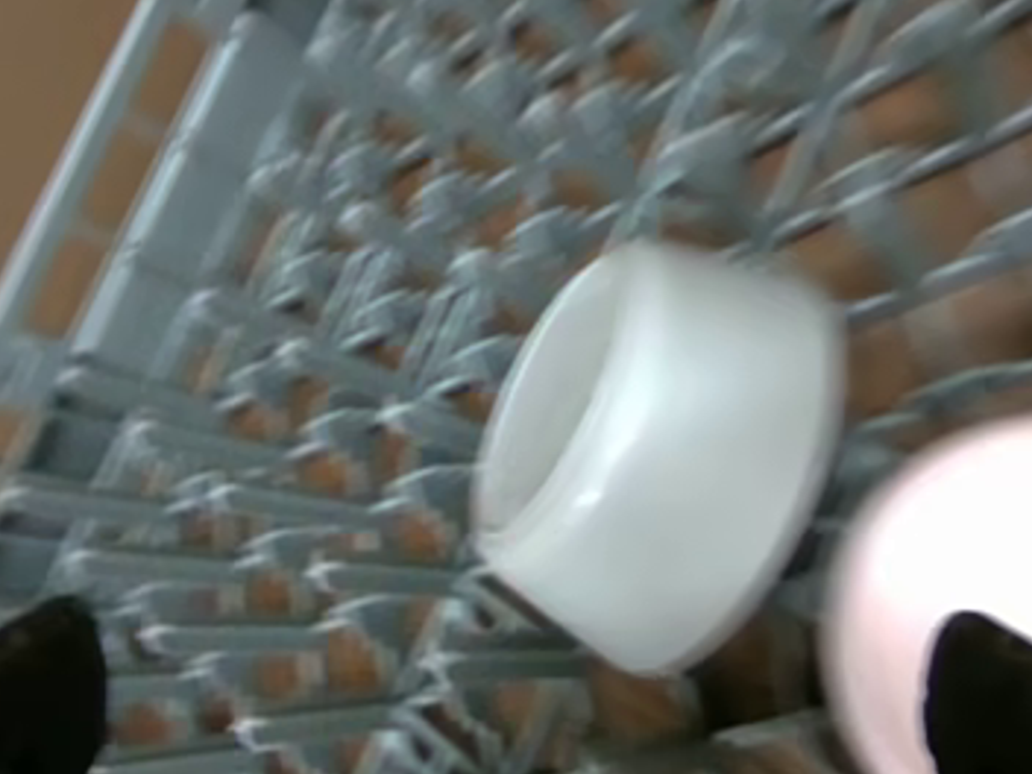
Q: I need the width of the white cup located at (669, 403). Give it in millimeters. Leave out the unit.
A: 89
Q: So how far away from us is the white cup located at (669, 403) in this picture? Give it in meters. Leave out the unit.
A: 0.225
